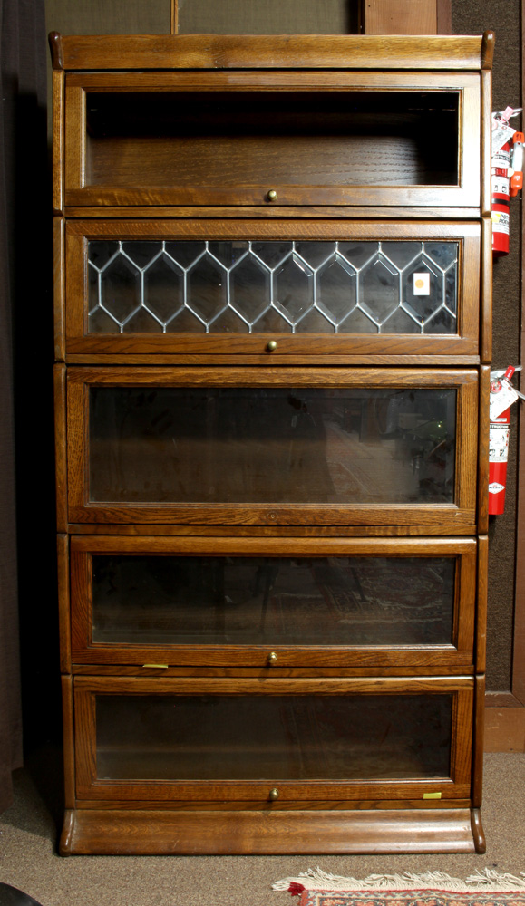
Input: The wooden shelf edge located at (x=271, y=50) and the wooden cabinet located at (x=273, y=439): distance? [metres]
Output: 0.76 m or so.
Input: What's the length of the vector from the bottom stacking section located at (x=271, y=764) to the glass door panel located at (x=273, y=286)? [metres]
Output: I'd say 0.99 m.
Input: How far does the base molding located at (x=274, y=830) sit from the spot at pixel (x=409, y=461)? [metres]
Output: ~0.81 m
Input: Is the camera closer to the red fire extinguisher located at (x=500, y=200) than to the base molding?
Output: nope
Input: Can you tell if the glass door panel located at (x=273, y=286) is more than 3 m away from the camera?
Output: nope
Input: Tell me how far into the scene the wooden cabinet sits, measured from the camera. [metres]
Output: Its depth is about 1.51 m.
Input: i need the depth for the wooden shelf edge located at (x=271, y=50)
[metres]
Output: Somewhere near 1.40 m.
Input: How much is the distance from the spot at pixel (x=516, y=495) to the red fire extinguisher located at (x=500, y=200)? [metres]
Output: ~0.73 m
